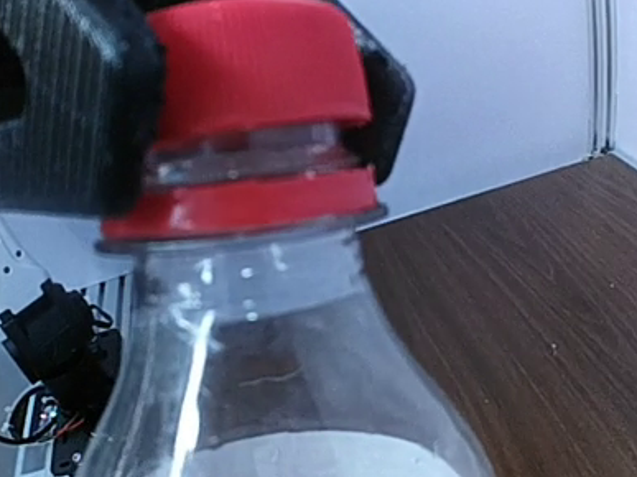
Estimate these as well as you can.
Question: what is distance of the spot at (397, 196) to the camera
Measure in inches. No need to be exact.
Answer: 30 in

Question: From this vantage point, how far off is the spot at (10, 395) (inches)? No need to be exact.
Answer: 22 in

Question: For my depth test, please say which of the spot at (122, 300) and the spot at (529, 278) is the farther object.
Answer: the spot at (122, 300)

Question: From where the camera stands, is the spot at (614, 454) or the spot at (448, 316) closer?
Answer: the spot at (614, 454)

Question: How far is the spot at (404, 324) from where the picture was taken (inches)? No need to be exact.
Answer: 22 in

